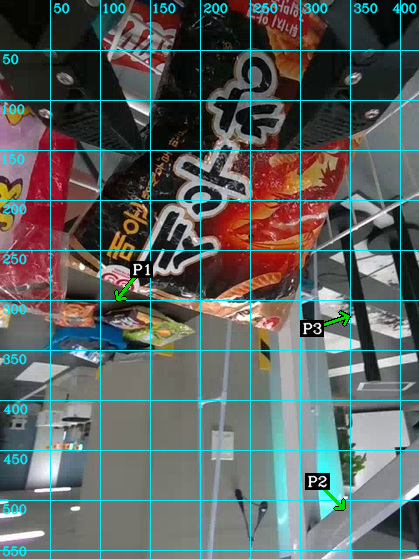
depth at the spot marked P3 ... 3.46 m
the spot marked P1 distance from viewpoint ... 1.10 m
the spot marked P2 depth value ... 0.20 m
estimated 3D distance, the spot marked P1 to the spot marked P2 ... 0.98 m
